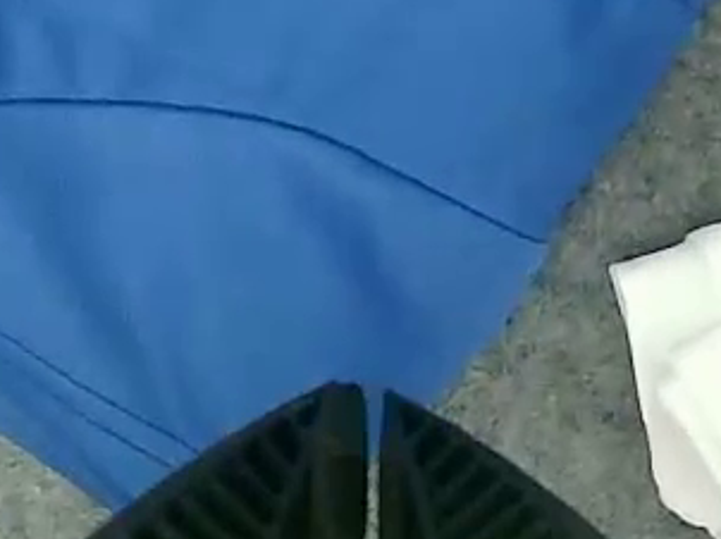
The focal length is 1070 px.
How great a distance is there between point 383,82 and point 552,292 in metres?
0.061

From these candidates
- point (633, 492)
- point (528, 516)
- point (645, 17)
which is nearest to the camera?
point (528, 516)

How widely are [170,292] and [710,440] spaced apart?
119 mm

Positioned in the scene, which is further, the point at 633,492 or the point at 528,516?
the point at 633,492

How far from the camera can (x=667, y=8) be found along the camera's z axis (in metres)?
0.225

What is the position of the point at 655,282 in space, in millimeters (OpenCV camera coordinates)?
(63, 3, 228)

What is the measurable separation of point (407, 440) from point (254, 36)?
0.121m

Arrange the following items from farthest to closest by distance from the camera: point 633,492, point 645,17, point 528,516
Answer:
point 633,492 → point 645,17 → point 528,516

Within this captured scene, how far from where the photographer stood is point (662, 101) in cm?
23.1

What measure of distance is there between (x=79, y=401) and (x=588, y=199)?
12.0cm

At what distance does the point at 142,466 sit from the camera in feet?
0.799

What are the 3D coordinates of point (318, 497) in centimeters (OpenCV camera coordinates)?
(-0.5, 2.6, 12.2)

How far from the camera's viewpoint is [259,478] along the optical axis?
0.388 ft

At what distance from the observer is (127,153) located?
22.8 centimetres

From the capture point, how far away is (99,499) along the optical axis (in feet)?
0.808

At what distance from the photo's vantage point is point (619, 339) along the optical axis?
0.244m

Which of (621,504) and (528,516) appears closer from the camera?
(528,516)

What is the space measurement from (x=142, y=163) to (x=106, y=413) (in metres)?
0.056

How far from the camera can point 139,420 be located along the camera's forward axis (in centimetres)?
24.1

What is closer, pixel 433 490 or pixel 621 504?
pixel 433 490

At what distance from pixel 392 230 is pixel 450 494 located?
0.124 m

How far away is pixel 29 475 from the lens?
24.5cm

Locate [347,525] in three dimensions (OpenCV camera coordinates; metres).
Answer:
(-0.001, 0.030, 0.126)
